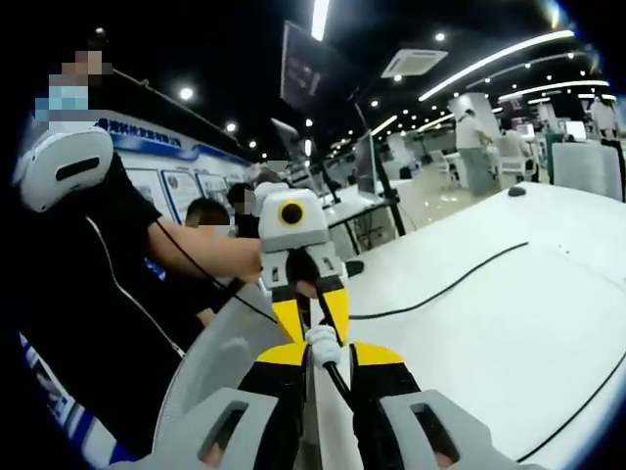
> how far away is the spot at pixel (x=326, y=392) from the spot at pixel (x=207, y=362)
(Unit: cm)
approx. 18.1 cm
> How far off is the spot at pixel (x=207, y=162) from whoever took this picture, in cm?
approx. 274.0 cm
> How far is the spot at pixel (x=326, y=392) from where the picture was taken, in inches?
approx. 10.1 in
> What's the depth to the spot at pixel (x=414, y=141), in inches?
approx. 203.4 in
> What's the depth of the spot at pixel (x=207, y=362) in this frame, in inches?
approx. 9.0 in
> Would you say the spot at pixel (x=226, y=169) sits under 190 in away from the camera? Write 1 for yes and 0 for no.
1
